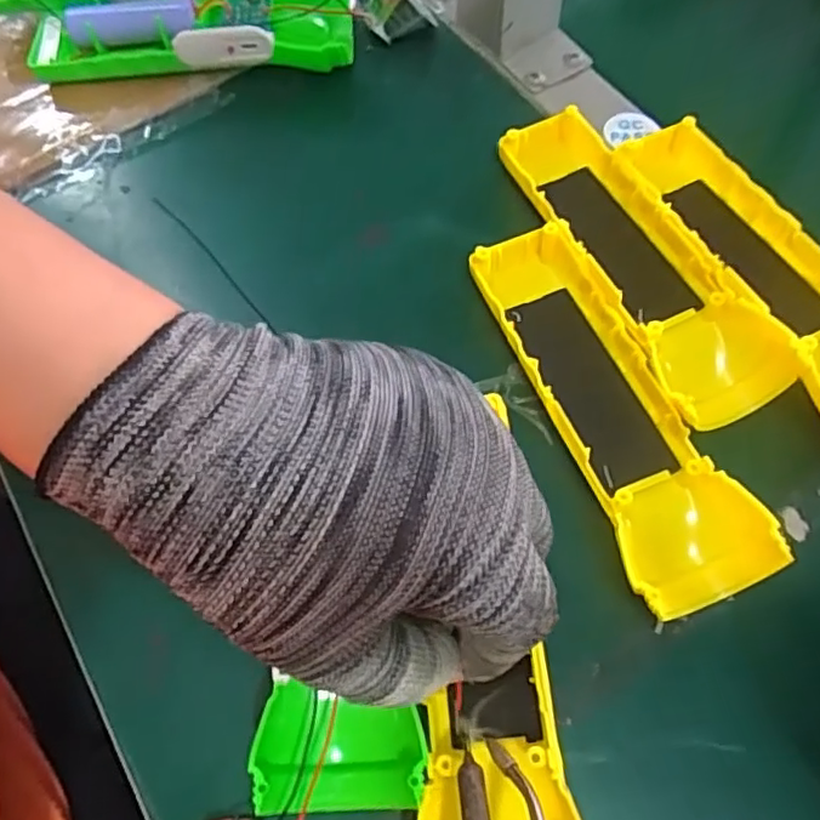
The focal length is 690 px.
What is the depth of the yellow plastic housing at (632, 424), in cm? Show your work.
Edge pixels: (536, 228), (727, 597)
True span ≈ 16.1 cm
Span in pixels = sqrt((727 - 536)^2 + (597 - 228)^2) = 416 px
Depth = focal length * true span / span in pixels = 690 * 16.1 / 416 = 26.7 cm
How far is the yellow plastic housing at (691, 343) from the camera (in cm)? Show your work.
Edge pixels: (552, 115), (760, 406)
True span ≈ 15.2 cm
Span in pixels = sqrt((760 - 552)^2 + (406 - 115)^2) = 358 px
Depth = focal length * true span / span in pixels = 690 * 15.2 / 358 = 29.3 cm
